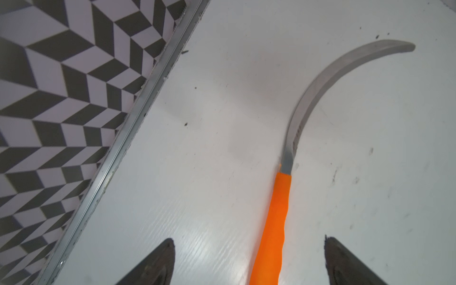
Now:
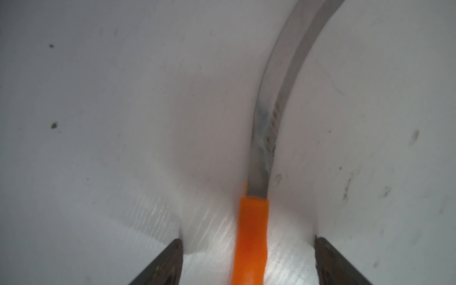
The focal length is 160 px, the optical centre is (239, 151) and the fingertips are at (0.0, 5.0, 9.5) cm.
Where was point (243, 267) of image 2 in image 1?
[275, 212]
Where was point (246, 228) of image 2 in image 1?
[278, 188]
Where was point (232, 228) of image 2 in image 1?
[268, 191]
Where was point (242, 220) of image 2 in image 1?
[275, 184]
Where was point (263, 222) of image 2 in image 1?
[287, 187]
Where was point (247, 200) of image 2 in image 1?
[279, 174]
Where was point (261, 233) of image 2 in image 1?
[286, 192]
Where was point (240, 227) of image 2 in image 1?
[273, 189]
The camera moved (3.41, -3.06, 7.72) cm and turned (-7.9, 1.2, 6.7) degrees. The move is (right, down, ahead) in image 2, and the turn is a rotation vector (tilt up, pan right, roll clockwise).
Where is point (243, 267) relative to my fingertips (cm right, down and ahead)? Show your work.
Match in image 1: (275, 212)
Lens distortion: small
With the camera's turn undone = (275, 212) rotated by (7.9, -1.2, -6.7) degrees = (275, 184)
Shift in y = 184 - 267 = -83 px
Pixels from centre = 184 - 151 = 33 px
Depth = (focal length * move down - pixels from centre * move ahead) / shift = (160 * (-3.06) - 33 * 7.72) / (-83) = (-489.6 - 254.76) / (-83) = -744.36 / (-83) = 9.0 cm
Right of the camera ~ 0.2 cm
Down from the camera ~ 6.1 cm
From the fingertips = (right, down, depth) - fingertips = (0.2, 6.1, 9.0) - (0.0, 5.0, 9.5) = (0.2, 1.1, -0.5) cm
Would the fingertips close on that exact spot? yes
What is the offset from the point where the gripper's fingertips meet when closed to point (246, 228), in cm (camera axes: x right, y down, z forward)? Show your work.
Match in image 1: (278, 188)
Lens distortion: small
With the camera's turn undone = (278, 188) rotated by (7.9, -1.2, -6.7) degrees = (276, 161)
Shift in y = 161 - 228 = -67 px
Pixels from centre = 161 - 151 = 10 px
Depth = (focal length * move down - pixels from centre * move ahead) / shift = (160 * (-3.06) - 10 * 7.72) / (-67) = (-489.6 - 77.2) / (-67) = -566.8 / (-67) = 8.5 cm
Right of the camera ~ 0.4 cm
Down from the camera ~ 3.8 cm
From the fingertips = (right, down, depth) - fingertips = (0.4, 3.8, 8.5) - (0.0, 5.0, 9.5) = (0.4, -1.2, -1.0) cm
Would the fingertips close on that exact spot? maybe
